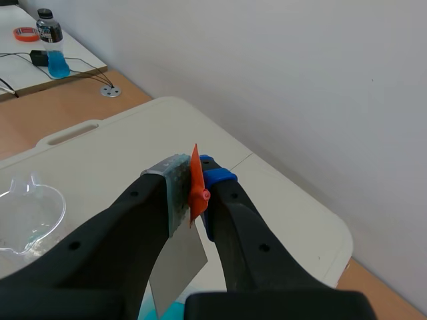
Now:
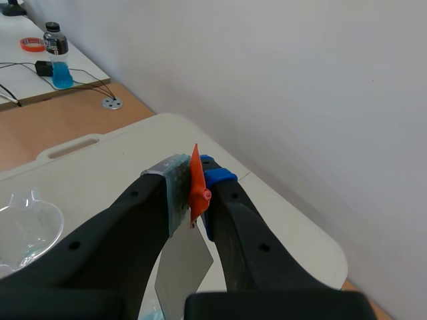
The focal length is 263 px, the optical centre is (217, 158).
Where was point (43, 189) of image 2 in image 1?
[44, 175]
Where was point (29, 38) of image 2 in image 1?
[22, 28]
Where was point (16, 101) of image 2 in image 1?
[13, 91]
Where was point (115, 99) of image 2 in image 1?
[113, 87]
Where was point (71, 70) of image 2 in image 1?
[66, 59]
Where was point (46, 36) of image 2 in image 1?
[39, 23]
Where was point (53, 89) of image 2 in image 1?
[50, 79]
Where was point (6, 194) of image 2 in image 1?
[7, 181]
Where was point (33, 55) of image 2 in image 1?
[27, 44]
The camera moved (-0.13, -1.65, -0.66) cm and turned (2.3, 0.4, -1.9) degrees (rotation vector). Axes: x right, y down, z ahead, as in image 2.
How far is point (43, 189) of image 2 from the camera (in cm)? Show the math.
Match in image 1: (44, 175)
Lens distortion: small
Corrected for the turn = (44, 175) rotated by (-2.3, -0.4, 1.9) degrees = (40, 180)
Shift in y = 180 - 189 = -9 px, too small to triangulate
Depth ≈ 45.1 cm
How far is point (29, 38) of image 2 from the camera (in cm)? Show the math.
Match in image 1: (22, 28)
Lens distortion: too large to triangulate
Depth ≈ 111.1 cm
